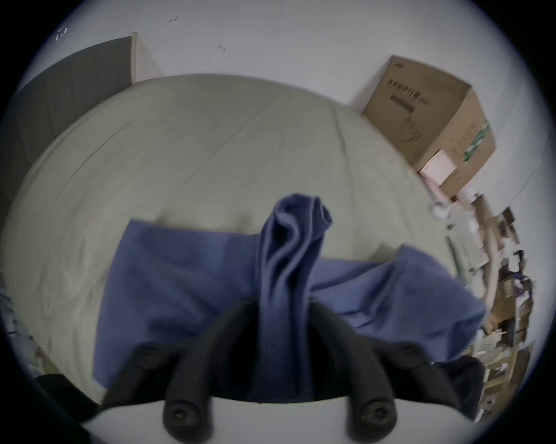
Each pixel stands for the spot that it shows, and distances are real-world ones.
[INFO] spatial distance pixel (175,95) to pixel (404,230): 62 cm
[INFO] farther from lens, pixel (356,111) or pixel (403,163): pixel (356,111)
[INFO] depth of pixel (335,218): 19 cm
